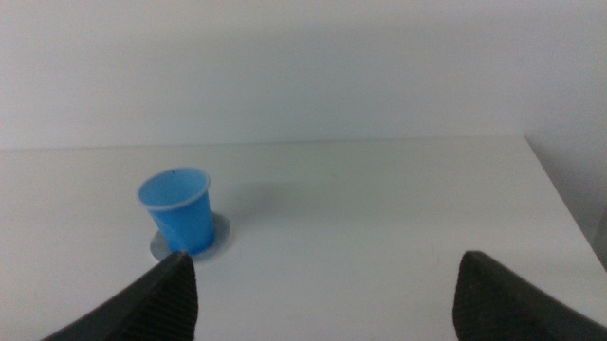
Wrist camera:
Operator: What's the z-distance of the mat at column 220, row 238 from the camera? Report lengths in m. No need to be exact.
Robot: 0.48 meters
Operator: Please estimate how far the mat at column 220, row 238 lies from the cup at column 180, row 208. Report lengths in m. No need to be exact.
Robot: 0.09 meters
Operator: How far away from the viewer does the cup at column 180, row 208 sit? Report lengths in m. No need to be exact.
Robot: 0.40 meters
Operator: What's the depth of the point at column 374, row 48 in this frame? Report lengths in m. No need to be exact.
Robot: 0.55 meters
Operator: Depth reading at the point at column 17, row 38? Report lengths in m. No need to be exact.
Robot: 0.60 meters
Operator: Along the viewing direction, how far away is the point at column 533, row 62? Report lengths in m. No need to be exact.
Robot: 0.54 meters
